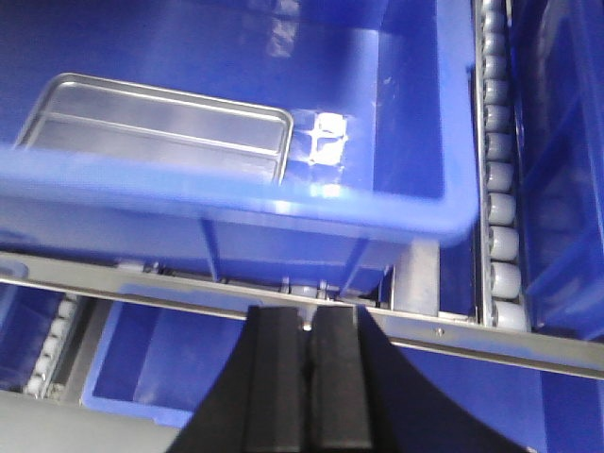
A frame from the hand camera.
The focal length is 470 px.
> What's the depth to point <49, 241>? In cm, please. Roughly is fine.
Roughly 33 centimeters.
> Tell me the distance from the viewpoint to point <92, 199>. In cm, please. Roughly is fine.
Roughly 22 centimeters.
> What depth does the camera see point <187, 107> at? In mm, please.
Roughly 474 millimeters.
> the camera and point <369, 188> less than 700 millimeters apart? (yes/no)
Yes.
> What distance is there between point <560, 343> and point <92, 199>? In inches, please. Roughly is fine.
Roughly 14 inches.
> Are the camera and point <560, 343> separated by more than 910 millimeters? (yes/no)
No.
